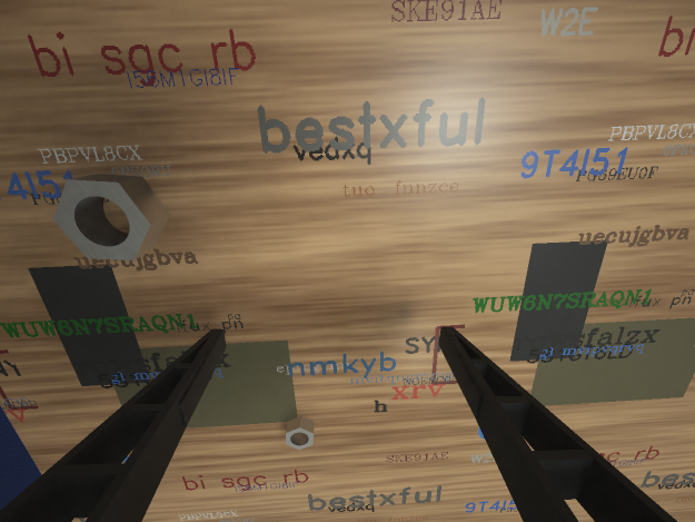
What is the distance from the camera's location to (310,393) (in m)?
0.186

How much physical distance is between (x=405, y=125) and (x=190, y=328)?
145 mm

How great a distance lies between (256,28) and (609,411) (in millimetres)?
283

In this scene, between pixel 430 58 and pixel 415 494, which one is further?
pixel 415 494

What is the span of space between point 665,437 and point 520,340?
14.3cm

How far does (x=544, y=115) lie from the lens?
0.440 ft

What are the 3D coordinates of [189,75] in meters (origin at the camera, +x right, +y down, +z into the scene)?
(-0.061, -0.072, 0.124)

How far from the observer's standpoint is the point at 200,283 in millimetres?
157

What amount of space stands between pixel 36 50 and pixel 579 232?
240 mm

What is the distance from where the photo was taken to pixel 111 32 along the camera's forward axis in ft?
0.387

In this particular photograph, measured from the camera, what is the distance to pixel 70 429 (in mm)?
189

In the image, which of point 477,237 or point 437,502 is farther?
point 437,502

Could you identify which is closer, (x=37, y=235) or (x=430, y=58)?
(x=430, y=58)

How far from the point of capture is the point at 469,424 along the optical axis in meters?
0.201

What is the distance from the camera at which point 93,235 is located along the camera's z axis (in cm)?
13.3

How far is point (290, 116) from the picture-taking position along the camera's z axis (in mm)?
131

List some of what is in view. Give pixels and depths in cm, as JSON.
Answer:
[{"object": "nut", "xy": [299, 439], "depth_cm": 19.4}]

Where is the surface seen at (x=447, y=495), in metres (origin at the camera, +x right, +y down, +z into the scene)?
(0.071, 0.168, 0.227)
